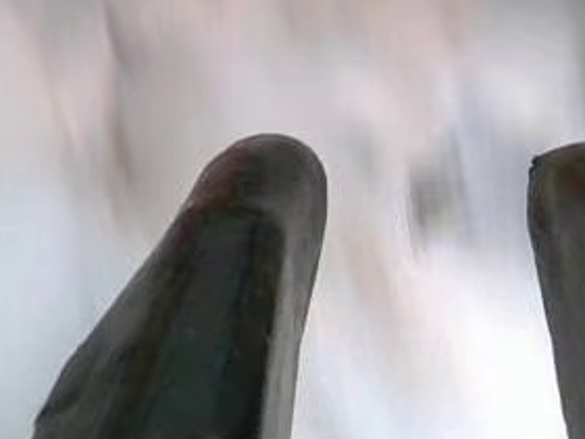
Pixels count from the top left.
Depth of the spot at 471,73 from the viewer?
about 86.8 cm
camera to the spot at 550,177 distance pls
about 9.5 cm
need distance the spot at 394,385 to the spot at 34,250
about 36.5 cm
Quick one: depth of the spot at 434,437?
about 77.3 cm
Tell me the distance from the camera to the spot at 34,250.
about 83.3 cm
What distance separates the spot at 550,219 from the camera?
about 9.2 cm
